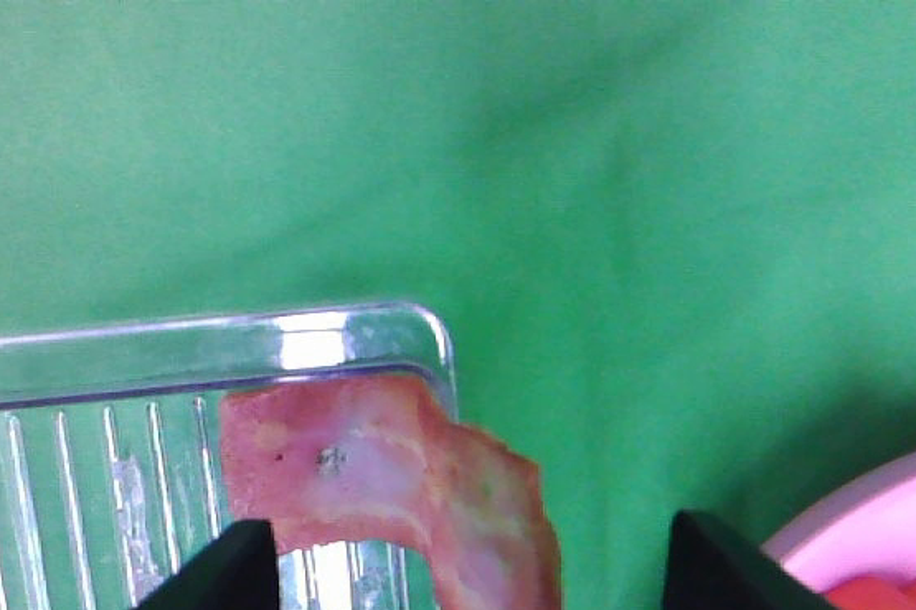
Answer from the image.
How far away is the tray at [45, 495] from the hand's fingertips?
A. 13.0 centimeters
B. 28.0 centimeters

A

